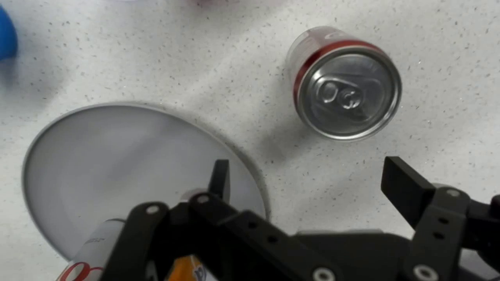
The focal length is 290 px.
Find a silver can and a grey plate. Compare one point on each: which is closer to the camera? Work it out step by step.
Silver can: pixel (342, 71), depth ≈ 14.7 cm
Grey plate: pixel (118, 156), depth ≈ 29.6 cm
Compare the depths: 14.7 < 29.6
Closer: silver can
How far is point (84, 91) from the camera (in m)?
0.271
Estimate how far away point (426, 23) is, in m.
0.227
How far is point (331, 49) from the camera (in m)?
0.143
